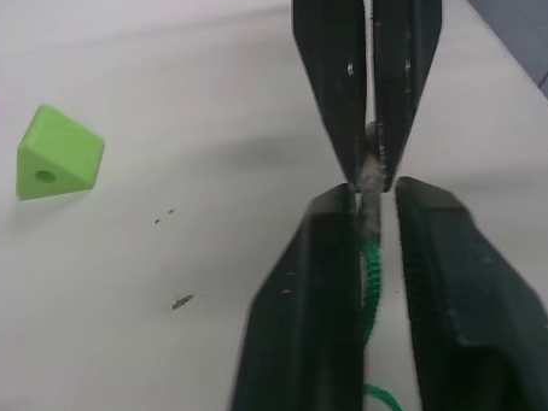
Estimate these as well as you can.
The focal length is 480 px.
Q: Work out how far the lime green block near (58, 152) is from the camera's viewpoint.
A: Its depth is about 0.195 metres.
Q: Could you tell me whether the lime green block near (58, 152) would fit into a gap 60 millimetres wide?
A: yep
